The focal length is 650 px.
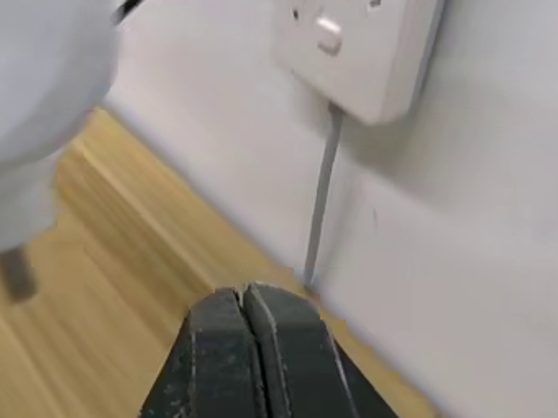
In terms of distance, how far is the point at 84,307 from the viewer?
0.438 meters

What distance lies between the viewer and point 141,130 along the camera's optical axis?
2.025 ft

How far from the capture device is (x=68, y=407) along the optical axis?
0.377 m

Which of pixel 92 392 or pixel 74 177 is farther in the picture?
pixel 74 177

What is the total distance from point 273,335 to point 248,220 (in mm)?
446

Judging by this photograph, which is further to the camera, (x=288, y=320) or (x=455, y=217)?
(x=455, y=217)

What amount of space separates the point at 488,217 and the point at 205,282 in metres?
0.212

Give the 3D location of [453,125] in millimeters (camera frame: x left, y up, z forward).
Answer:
(-82, 40, 323)

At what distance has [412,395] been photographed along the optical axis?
40.8 cm

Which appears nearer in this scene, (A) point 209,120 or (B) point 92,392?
(B) point 92,392

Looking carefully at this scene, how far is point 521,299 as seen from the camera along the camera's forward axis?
334mm

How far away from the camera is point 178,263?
18.82 inches

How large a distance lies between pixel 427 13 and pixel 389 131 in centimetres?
8.6

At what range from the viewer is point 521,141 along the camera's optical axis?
0.977 ft

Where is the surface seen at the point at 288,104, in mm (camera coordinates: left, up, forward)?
(-4, 67, 421)

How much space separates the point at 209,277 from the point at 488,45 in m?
0.256

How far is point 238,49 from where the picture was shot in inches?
17.33

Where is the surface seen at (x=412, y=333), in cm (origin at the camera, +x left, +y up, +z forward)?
(-8.2, -7.9, 41.3)

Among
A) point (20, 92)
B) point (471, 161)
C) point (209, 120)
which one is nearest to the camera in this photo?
point (20, 92)

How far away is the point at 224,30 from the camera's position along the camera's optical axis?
446 millimetres

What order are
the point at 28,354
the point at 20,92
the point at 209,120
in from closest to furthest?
the point at 20,92 → the point at 28,354 → the point at 209,120

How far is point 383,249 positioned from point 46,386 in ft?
0.746

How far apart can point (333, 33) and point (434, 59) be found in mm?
49
